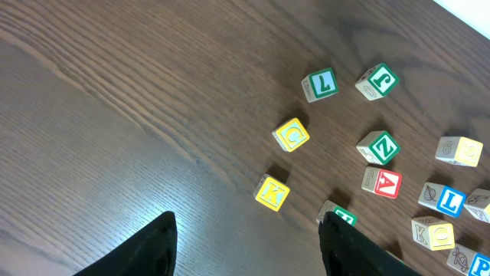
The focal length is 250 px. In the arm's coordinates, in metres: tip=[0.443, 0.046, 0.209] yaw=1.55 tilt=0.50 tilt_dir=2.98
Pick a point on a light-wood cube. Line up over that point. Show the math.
Light-wood cube: at (460, 149)
Where the gripper would land: (231, 172)
Error right in the picture: about 0.271 m
Error up in the picture: about 0.032 m
Picture right, in the arm's axes = (cos(yaw), sin(yaw)) = (cos(1.55), sin(1.55)) = (0.021, 1.000)
Picture up, in the arm's axes = (-sin(yaw), cos(yaw)) = (-1.000, 0.021)
Move = error right * picture right + error up * picture up = 0.271 * (0.021, 1.000) + 0.032 * (-1.000, 0.021) = (-0.026, 0.272) m
Target = tip + move = (0.443, 0.046) + (-0.026, 0.272) = (0.417, 0.318) m
Distance to move = sqrt((-0.026)^2 + 0.272^2) = 0.273 m
Already lined up (within 0.02 m)? 0.273 >= 0.02, so no
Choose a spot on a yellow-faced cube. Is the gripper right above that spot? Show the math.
Yellow-faced cube: at (292, 135)
Where the gripper would land: (231, 172)
Error right in the picture: about 0.067 m
Error up in the picture: about 0.045 m
Picture right, in the arm's axes = (cos(yaw), sin(yaw)) = (cos(1.55), sin(1.55)) = (0.021, 1.000)
Picture up, in the arm's axes = (-sin(yaw), cos(yaw)) = (-1.000, 0.021)
Move = error right * picture right + error up * picture up = 0.067 * (0.021, 1.000) + 0.045 * (-1.000, 0.021) = (-0.044, 0.068) m
Target = tip + move = (0.443, 0.046) + (-0.044, 0.068) = (0.399, 0.114) m
Distance to move = sqrt((-0.044)^2 + 0.068^2) = 0.081 m
Lined up (within 0.02 m)? 0.081 >= 0.02, so no
